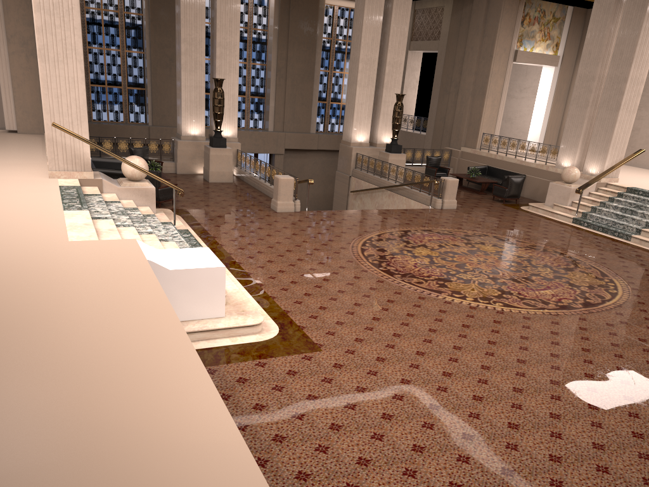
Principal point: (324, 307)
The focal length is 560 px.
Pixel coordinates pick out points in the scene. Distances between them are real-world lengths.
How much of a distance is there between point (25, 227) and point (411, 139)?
20075mm

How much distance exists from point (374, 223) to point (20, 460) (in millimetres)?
10801

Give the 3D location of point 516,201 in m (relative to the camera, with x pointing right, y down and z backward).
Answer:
(5.85, -3.24, -17.05)

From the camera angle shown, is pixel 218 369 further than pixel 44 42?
No

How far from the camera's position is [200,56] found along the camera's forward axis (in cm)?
1618

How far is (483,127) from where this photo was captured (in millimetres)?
20475

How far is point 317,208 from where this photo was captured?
27.5 meters

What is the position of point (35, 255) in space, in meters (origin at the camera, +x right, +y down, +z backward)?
(-3.15, -0.57, -6.09)

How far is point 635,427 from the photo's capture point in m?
5.70

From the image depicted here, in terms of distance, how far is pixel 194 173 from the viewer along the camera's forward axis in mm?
17053

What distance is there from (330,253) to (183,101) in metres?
8.88

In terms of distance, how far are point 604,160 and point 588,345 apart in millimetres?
10437

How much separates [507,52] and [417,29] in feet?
17.0

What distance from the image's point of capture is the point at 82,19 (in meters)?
20.7

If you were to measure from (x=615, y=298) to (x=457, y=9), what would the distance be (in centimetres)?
1596

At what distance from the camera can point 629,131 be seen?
51.4 ft

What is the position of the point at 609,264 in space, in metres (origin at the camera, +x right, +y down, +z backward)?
(5.84, -0.88, -11.44)

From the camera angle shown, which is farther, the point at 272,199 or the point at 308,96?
the point at 308,96

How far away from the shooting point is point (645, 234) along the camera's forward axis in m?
13.6

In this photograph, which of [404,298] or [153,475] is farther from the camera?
[404,298]

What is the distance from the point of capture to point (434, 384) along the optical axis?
6161 mm

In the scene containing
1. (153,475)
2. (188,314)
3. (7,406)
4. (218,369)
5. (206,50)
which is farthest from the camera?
(206,50)

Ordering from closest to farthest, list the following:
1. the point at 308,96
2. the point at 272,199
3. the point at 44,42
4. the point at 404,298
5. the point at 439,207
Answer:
1. the point at 404,298
2. the point at 44,42
3. the point at 272,199
4. the point at 439,207
5. the point at 308,96
